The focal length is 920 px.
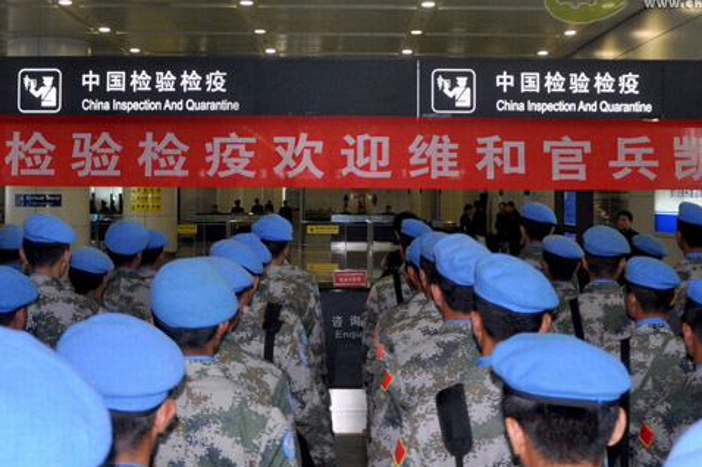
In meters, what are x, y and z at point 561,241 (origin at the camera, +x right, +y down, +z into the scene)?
(1.29, 0.05, 5.67)

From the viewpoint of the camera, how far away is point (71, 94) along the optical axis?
5834 millimetres

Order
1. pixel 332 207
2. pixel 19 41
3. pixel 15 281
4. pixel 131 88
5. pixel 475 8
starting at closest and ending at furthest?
pixel 15 281 < pixel 131 88 < pixel 475 8 < pixel 19 41 < pixel 332 207

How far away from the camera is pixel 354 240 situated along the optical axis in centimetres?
1059

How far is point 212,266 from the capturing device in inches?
111

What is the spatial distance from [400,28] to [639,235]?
7632 millimetres

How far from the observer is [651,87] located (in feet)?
19.2

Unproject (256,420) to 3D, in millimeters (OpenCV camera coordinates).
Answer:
(-246, 486, 2364)

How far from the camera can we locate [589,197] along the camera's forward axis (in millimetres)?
16301

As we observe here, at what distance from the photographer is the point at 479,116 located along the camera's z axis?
5852 mm

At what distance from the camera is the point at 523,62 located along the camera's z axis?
19.2ft

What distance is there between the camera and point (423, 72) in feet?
19.2

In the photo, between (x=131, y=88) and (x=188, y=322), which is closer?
(x=188, y=322)

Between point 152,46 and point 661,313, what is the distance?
12668 millimetres

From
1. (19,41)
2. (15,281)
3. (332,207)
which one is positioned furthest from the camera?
(332,207)

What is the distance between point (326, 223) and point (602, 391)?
28.5 feet

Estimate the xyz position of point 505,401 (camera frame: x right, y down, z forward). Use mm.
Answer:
(310, 337, 1837)

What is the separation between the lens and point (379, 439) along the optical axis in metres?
3.74

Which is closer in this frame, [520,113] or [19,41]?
[520,113]

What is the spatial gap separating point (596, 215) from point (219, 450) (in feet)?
50.8

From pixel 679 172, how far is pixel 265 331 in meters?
3.41

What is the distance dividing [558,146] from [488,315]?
3735 mm

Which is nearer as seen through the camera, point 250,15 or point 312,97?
point 312,97
